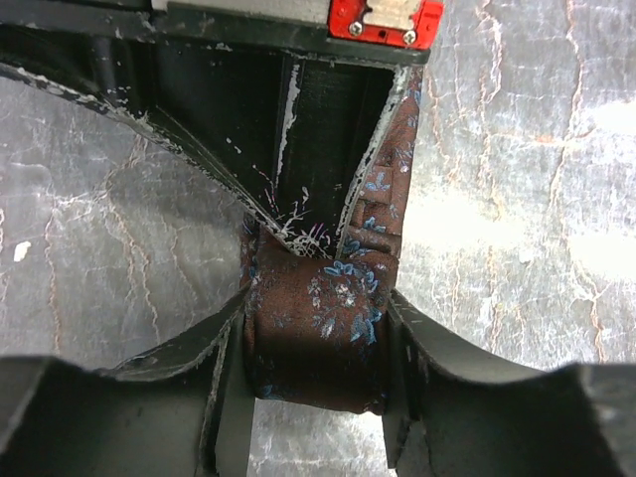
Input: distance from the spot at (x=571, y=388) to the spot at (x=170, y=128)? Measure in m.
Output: Going straight from the spot at (x=571, y=388) to the spot at (x=170, y=128) covers 0.094 m.
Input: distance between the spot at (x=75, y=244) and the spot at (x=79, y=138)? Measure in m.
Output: The segment joining the spot at (x=75, y=244) and the spot at (x=79, y=138) has a length of 0.042 m.
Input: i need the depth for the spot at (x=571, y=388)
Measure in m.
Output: In this image, the depth of the spot at (x=571, y=388) is roughly 0.036 m.
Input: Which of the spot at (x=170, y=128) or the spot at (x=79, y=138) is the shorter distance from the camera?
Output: Between the spot at (x=170, y=128) and the spot at (x=79, y=138), the one closer to the camera is the spot at (x=170, y=128).
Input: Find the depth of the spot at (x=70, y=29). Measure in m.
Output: The distance from the camera to the spot at (x=70, y=29) comes out to 0.066 m.
